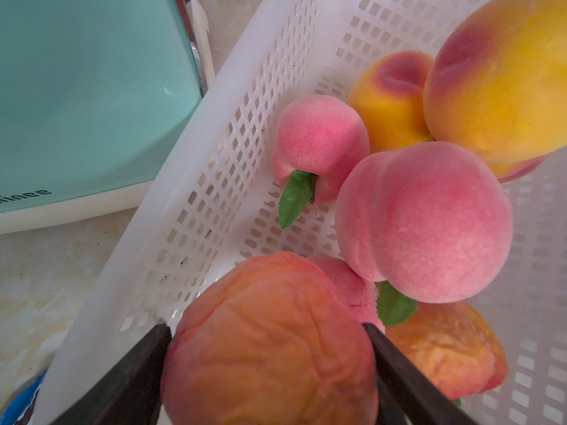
### Is the basket near (205,219) right of the gripper or left of it? Tell me briefly.
Should be left.

### Sideways move to line up with the wrinkled orange-red peach near (271,353), please. Tell me briefly.
About 0.003 m right, I think.

### Would moving the gripper 0.09 m in its pointing direction leave it still before the basket near (205,219)?
No

